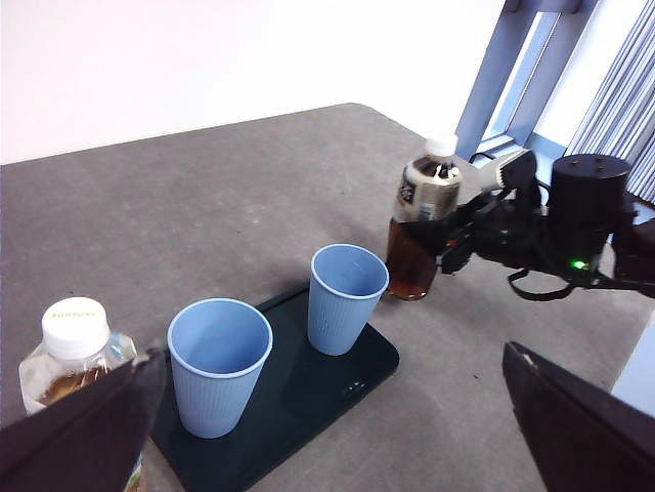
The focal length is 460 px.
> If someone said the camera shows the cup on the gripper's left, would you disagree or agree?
agree
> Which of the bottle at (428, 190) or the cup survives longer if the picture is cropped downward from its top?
the cup
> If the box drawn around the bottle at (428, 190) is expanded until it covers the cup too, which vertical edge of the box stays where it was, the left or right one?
right
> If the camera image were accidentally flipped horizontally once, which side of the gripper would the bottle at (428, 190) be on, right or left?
left
